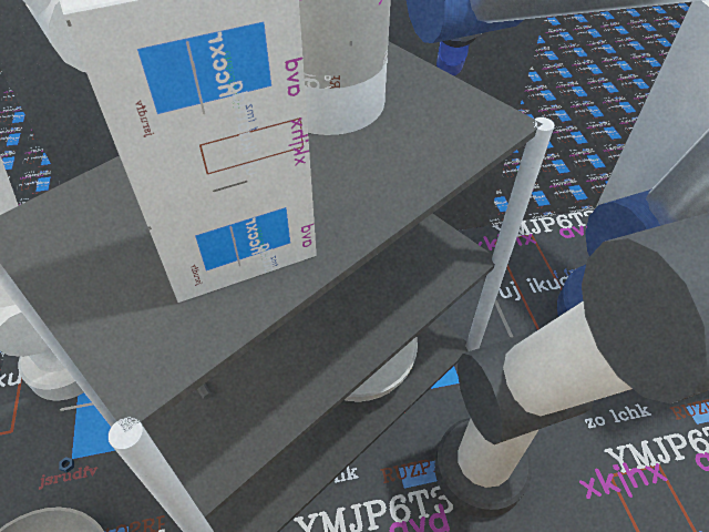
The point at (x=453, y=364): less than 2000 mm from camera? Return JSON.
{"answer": true}
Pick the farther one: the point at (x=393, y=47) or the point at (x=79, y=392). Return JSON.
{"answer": "point at (x=79, y=392)"}
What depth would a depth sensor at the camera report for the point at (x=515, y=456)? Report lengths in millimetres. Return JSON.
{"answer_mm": 501}
